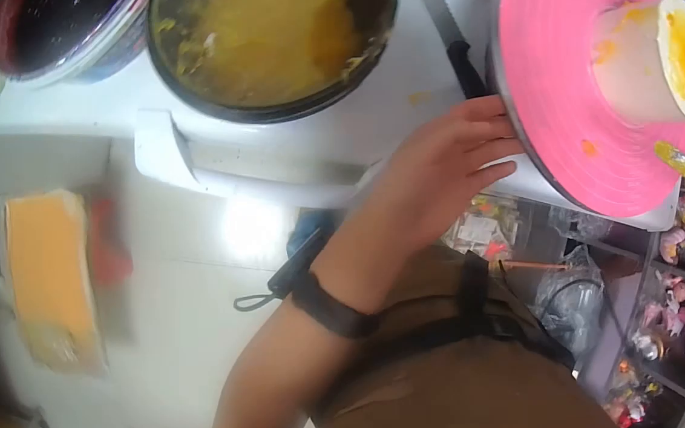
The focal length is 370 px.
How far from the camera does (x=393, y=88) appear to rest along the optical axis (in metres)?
0.37

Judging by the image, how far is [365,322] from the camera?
0.27 metres

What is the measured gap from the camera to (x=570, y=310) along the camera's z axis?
96.1cm

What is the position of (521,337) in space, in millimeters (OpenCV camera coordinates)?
(164, 114, 303)

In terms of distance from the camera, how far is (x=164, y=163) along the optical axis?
1.138 feet

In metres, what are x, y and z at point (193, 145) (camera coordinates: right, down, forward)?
(-0.167, -0.077, 0.385)

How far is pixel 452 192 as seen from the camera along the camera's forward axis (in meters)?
0.29

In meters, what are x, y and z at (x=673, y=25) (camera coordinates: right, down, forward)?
(0.243, -0.160, 0.173)

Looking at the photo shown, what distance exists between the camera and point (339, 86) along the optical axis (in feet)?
0.71

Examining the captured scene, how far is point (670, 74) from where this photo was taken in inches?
7.05

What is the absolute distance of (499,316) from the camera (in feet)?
1.09

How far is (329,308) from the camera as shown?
0.27m
